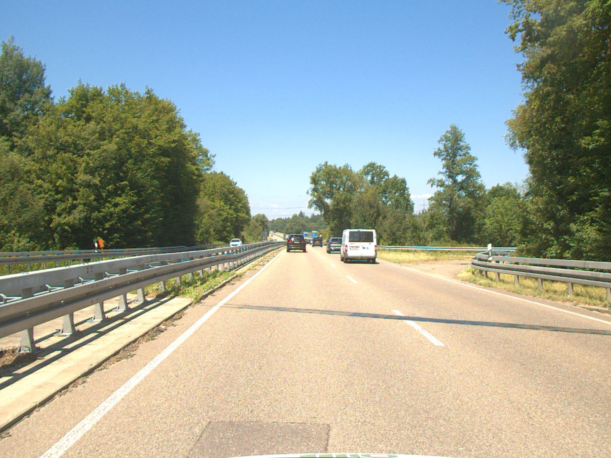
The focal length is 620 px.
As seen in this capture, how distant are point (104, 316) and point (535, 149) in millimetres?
16766

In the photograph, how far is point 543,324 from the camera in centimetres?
1071

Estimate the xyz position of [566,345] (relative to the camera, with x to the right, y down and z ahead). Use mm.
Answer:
(3688, 1563, 8643)

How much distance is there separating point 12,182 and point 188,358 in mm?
36607

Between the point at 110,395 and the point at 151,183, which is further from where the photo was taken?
the point at 151,183

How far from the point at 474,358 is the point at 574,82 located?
15.7 meters

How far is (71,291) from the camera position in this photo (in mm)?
8682

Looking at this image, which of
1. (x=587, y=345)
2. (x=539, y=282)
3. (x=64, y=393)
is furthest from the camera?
(x=539, y=282)

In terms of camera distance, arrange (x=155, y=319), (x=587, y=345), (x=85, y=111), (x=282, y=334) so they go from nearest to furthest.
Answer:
1. (x=587, y=345)
2. (x=282, y=334)
3. (x=155, y=319)
4. (x=85, y=111)

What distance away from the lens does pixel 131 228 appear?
58091 mm

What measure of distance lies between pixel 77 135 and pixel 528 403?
5820 cm

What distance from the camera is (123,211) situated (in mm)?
62319

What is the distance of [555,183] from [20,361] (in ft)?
59.5

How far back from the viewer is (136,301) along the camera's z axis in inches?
517

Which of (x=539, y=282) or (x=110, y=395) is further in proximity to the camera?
(x=539, y=282)

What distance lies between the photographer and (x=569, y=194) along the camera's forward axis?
20.7 meters

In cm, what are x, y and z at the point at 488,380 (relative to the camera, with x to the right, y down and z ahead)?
(198, 156, 665)

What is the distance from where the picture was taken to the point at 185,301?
13.4 m

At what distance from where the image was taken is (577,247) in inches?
747

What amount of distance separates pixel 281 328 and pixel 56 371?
4.06 metres

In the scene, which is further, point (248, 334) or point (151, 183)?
point (151, 183)

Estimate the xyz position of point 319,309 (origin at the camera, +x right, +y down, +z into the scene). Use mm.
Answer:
(292, 1580, 12699)

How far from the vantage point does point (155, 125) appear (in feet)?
202
